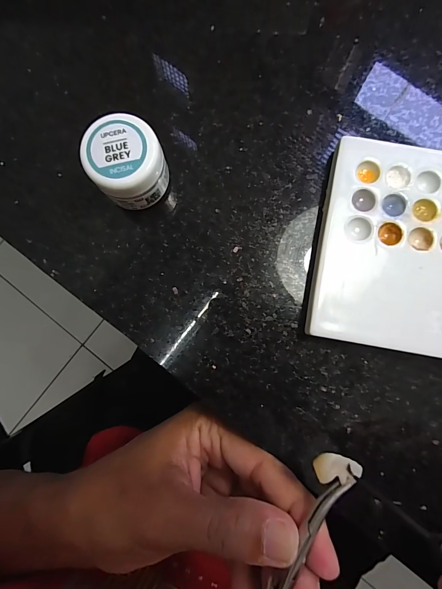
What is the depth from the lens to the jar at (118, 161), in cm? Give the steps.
Opposite edges: (125, 113), (125, 209)
Real span across the view: about 4.4 cm
Span in pixels = 209 - 113 = 96 px
Focal length: about 310 px
Distance from the camera = focal length * real span / span in pixels = 310 * 4.4 / 96 = 14.2 cm
